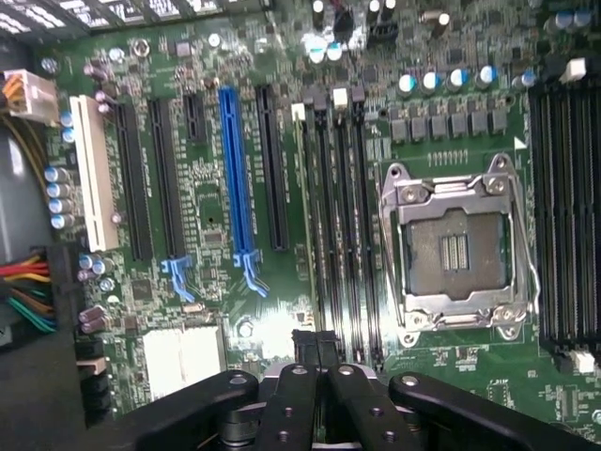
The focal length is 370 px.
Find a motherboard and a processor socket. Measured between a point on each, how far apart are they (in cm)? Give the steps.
Motherboard: at (299, 164), depth ≈ 20.6 cm
Processor socket: at (460, 268), depth ≈ 20.2 cm
Difference in the image plane ≈ 10.5 cm
Depth difference = 20.6 - 20.2 = 0.4 cm
Straight-line distance = √(difference in the image plane² + depth difference²) = √(10.5² + 0.4²) = 10.5 cm
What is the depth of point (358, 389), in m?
0.096
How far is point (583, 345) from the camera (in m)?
0.193
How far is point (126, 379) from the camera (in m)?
0.228
